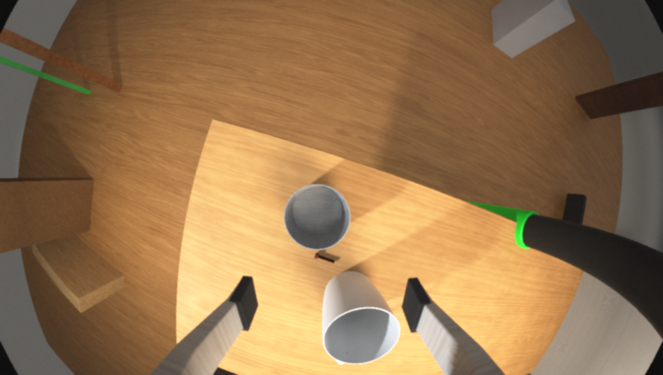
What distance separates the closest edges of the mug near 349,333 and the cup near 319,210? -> 6 cm.
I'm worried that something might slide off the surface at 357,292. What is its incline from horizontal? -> 89°.
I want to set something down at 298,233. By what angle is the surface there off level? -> 86°.
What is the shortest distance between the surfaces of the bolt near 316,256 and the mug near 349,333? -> 2 cm.
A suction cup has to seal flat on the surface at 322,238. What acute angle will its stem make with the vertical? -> 85°.
